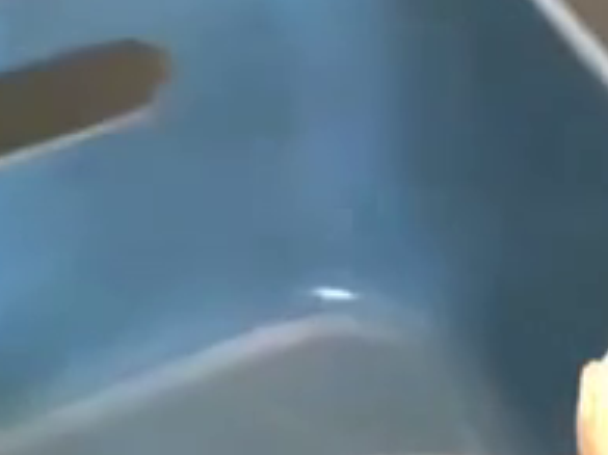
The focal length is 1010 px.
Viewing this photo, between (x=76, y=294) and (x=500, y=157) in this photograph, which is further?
(x=76, y=294)

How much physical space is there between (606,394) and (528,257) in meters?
0.07

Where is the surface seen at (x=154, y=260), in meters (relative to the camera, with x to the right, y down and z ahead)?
(-0.025, 0.006, 0.188)

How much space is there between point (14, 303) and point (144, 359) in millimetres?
25

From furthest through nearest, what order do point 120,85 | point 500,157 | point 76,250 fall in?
point 120,85 → point 76,250 → point 500,157

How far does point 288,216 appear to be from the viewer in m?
0.19

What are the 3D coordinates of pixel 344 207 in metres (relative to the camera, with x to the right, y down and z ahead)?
(0.008, -0.003, 0.186)

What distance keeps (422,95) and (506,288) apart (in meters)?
0.04

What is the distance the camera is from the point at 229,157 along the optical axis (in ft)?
0.59

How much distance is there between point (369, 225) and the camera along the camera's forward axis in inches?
7.40

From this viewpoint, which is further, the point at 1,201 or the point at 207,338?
the point at 207,338

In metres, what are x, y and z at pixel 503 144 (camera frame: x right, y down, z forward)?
(0.031, -0.013, 0.157)

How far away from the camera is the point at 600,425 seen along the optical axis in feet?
0.29

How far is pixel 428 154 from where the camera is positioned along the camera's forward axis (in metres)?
0.17

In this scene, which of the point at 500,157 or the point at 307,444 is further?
the point at 307,444

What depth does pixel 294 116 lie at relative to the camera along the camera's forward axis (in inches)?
6.89

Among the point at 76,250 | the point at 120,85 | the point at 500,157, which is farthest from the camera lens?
the point at 120,85

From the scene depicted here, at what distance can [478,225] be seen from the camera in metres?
0.17

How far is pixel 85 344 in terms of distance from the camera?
19.7 centimetres

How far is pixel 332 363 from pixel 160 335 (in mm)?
32

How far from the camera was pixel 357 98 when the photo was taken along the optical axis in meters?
0.17

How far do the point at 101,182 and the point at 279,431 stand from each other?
0.174ft
